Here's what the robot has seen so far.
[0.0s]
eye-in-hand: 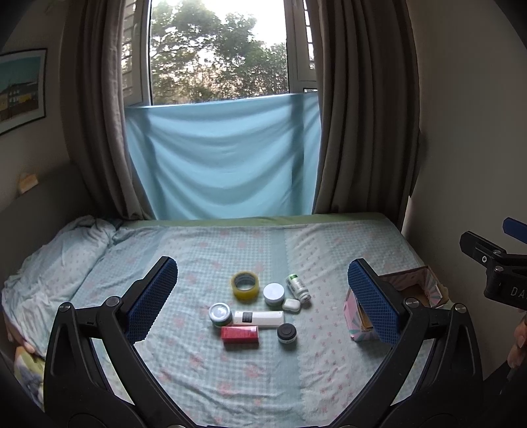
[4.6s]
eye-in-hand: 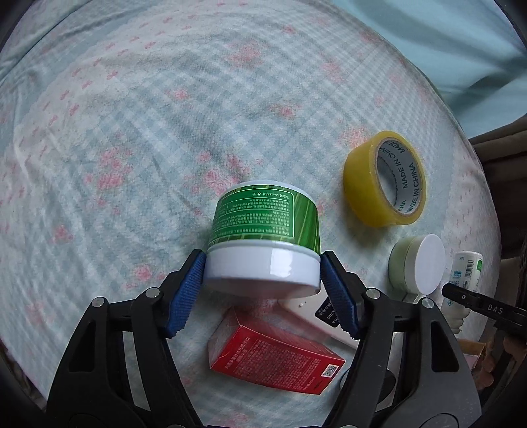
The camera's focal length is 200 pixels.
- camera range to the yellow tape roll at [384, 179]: 20.1 centimetres
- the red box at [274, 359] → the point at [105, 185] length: 18.3 centimetres
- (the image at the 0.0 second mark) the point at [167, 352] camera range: 45.3 centimetres
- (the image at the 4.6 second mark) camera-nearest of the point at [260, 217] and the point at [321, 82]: The point at [260, 217]
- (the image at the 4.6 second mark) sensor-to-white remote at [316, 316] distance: 14.4 centimetres
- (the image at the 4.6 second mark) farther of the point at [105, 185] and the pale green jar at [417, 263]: The pale green jar at [417, 263]
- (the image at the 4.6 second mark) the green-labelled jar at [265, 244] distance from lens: 9.4 centimetres
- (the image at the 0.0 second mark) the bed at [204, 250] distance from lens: 90.7 centimetres
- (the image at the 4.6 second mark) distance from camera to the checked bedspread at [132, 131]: 14.4 centimetres
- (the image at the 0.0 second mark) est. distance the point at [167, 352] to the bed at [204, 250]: 51.7 centimetres
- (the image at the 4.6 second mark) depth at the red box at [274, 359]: 9.8 centimetres
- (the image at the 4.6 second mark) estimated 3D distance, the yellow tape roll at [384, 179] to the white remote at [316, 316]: 16.4 centimetres
